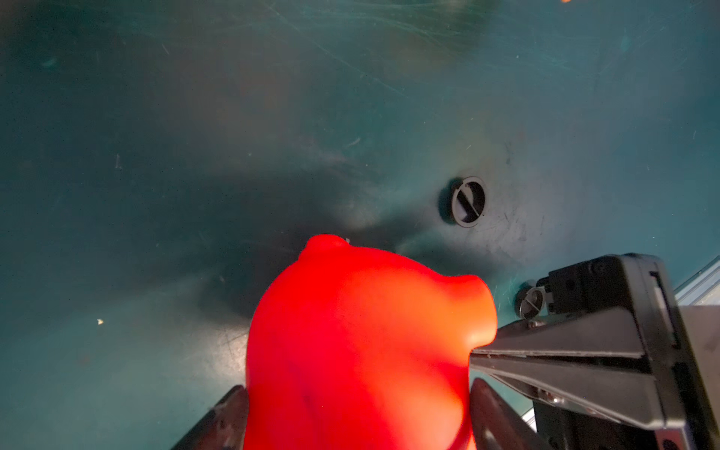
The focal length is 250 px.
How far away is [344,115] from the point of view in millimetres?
146

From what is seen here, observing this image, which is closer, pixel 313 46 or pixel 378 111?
pixel 313 46

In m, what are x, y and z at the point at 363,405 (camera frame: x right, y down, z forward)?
(0.002, 0.052, 0.081)

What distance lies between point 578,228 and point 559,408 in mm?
186

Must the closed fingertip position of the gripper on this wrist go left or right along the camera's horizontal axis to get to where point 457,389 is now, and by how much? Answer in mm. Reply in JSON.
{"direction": "right", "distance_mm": 35}

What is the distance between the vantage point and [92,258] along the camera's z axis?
11.7 cm

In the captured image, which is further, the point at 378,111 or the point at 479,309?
the point at 378,111

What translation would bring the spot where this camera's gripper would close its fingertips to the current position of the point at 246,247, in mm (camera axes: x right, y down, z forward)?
(-61, -43, 46)

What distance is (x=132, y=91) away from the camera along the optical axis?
0.110 meters

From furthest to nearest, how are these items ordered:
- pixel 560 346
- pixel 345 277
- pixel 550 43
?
pixel 550 43 → pixel 560 346 → pixel 345 277

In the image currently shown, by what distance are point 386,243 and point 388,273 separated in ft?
0.255

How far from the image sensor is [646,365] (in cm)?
11.3

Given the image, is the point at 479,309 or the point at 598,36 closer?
the point at 479,309

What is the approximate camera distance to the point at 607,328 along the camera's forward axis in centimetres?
12.0

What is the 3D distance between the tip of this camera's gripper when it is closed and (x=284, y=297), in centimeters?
3.9

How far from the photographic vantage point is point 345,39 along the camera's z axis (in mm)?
138

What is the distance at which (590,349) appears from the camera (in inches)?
4.61

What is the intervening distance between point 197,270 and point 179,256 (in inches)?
0.43

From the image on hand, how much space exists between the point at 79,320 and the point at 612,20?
1.361ft

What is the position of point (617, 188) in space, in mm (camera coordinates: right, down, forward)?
(277, -44, 267)

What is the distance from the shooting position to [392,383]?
0.083 m

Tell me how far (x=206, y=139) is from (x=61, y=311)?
100 millimetres

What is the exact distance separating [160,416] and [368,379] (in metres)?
0.140

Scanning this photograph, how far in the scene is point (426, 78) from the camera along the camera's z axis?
0.525 feet

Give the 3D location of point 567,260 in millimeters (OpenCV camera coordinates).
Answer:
(218, 27, 260)

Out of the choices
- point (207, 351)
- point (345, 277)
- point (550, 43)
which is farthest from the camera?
point (550, 43)

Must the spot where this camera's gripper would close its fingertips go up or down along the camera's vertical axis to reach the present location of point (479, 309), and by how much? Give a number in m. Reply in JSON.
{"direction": "up", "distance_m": 0.021}
